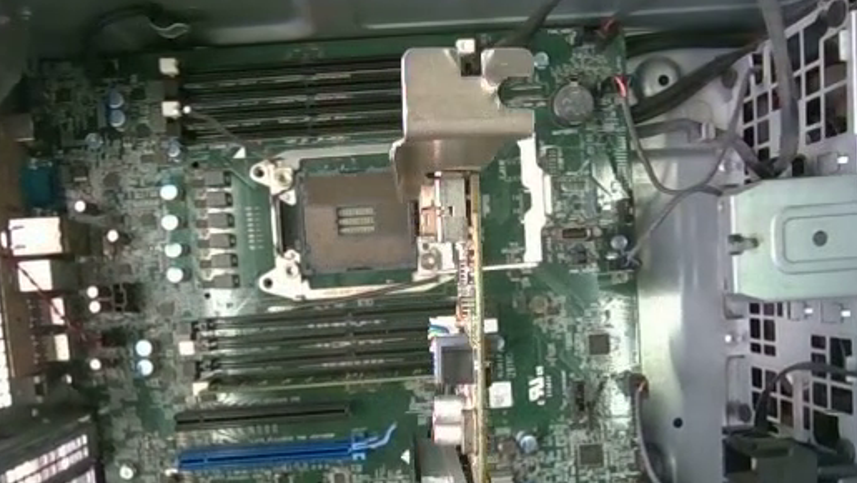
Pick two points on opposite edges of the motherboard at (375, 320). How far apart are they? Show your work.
Actual span ≈ 30.0 cm
Opposite edges: (39, 346), (635, 301)
Span in the image = √((635 − 39)² + (346 − 301)²) = 598 px
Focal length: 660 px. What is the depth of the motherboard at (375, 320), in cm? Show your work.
Depth = focal length × actual span ÷ span in the image = 660 × 30.0 ÷ 598 = 33.1 cm
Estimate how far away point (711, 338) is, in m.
0.358
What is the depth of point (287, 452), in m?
0.338
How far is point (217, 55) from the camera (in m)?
0.325
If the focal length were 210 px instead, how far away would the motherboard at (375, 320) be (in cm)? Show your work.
Depth = focal length × actual span ÷ span in the image = 210 × 30.0 ÷ 598 = 10.5 cm
